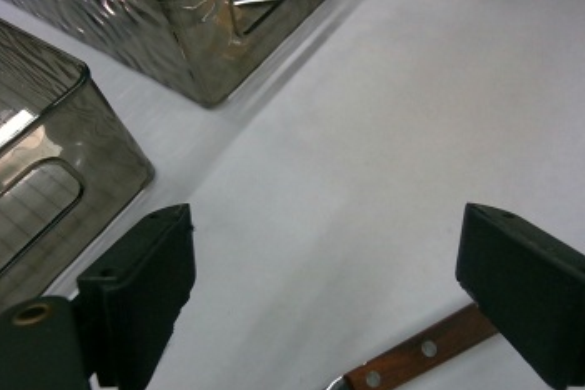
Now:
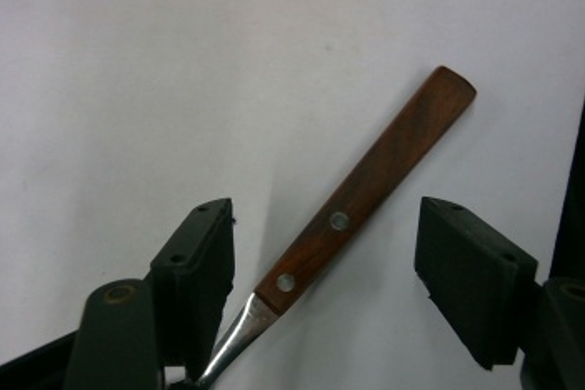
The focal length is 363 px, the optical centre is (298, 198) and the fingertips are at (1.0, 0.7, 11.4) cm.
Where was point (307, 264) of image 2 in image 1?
[395, 371]
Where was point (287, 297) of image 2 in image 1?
out of view
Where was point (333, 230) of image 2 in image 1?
[423, 354]
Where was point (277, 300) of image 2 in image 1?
out of view
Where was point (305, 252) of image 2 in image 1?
[396, 361]
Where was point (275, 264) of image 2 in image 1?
[369, 361]
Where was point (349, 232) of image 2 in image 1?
[435, 361]
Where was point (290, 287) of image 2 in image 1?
[376, 384]
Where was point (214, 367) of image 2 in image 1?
out of view
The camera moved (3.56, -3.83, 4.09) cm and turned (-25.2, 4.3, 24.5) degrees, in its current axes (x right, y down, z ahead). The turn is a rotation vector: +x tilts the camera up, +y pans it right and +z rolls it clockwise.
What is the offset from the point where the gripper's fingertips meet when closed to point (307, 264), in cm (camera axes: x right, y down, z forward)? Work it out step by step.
Same point in image 1: (395, 371)
Lens distortion: small
Corrected for the turn = (395, 371) rotated by (25.2, -4.3, -24.5) degrees = (385, 159)
Parallax in y = 159 − 264 = -105 px
Pixels from centre = 159 − 198 = -39 px
Depth = (focal length × move down − pixels from centre × move ahead) ÷ parallax = (363 × (-3.83) − (-39) × 4.09) ÷ (-105) = (-1390.29 − (-159.51)) ÷ (-105) = -1230.78 ÷ (-105) = 11.7 cm
Right of the camera = (x − centre x) × depth ÷ focal length = (307 − 298) × 11.7 ÷ 363 = 0.3 cm
Down from the camera = (y − centre y) × depth ÷ focal length = (264 − 198) × 11.7 ÷ 363 = 2.1 cm
Offset = (right, down, depth) − fingertips = (0.3, 2.1, 11.7) − (1.0, 0.7, 11.4) = (-0.7, 1.4, 0.3) cm
Between the fingers? maybe
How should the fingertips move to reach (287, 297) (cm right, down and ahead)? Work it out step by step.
Same point in image 1: out of view, so can't triangulate
Estimated depth ≈ 12.0 cm
Right of the camera = (x − centre x) × depth ÷ focal length = (287 − 298) × 12.0 ÷ 363 = -0.4 cm
Down from the camera = (y − centre y) × depth ÷ focal length = (297 − 198) × 12.0 ÷ 363 = 3.3 cm
Offset = (right, down, depth) − fingertips = (-0.4, 3.3, 12.0) − (1.0, 0.7, 11.4) = (-1.4, 2.6, 0.6) cm
Between the fingers? no
